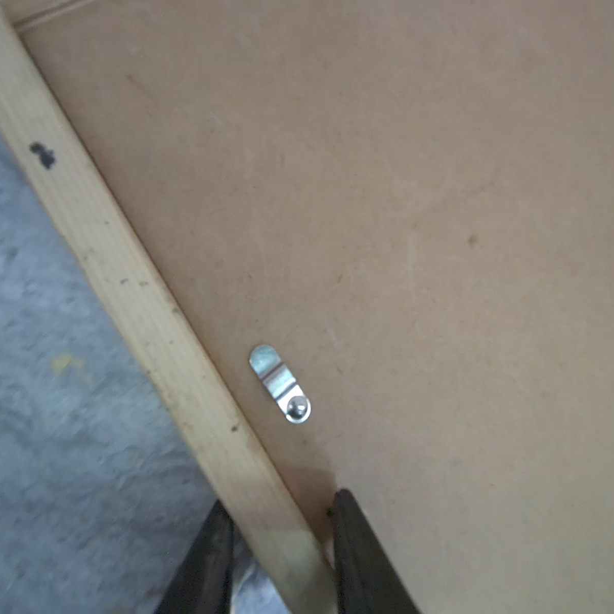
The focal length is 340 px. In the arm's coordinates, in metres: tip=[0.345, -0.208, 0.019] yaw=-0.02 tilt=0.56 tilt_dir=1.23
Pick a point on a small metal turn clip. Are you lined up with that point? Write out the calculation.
Small metal turn clip: at (282, 385)
Going straight down, the gripper lands at: (278, 516)
Offset right in the picture ≈ 0.002 m
Offset up in the picture ≈ 0.033 m
Picture right, in the arm's axes = (cos(yaw), sin(yaw)) = (cos(-0.02), sin(-0.02)) = (1.000, -0.020)
Picture up, in the arm's axes = (-sin(yaw), cos(yaw)) = (0.020, 1.000)
Move = offset right × picture right + offset up × picture up = 0.002 × (1.000, -0.020) + 0.033 × (0.020, 1.000) = (0.003, 0.033) m
Target = tip + move = (0.345, -0.208) + (0.003, 0.033) = (0.348, -0.175) m
Distance to move = √(0.003² + 0.033²) = 0.033 m
Lined up (within 0.02 m)? 0.033 ≥ 0.02, so no
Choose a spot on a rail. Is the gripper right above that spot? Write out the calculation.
Rail: at (119, 277)
Going straight down, the gripper lands at: (278, 516)
Offset right in the picture ≈ -0.040 m
Offset up in the picture ≈ 0.060 m
Picture right, in the arm's axes = (cos(yaw), sin(yaw)) = (cos(-0.02), sin(-0.02)) = (1.000, -0.020)
Picture up, in the arm's axes = (-sin(yaw), cos(yaw)) = (0.020, 1.000)
Move = offset right × picture right + offset up × picture up = -0.040 × (1.000, -0.020) + 0.060 × (0.020, 1.000) = (-0.039, 0.061) m
Target = tip + move = (0.345, -0.208) + (-0.039, 0.061) = (0.306, -0.147) m
Distance to move = √((-0.039)² + 0.061²) = 0.072 m
Lined up (within 0.02 m)? 0.072 ≥ 0.02, so no
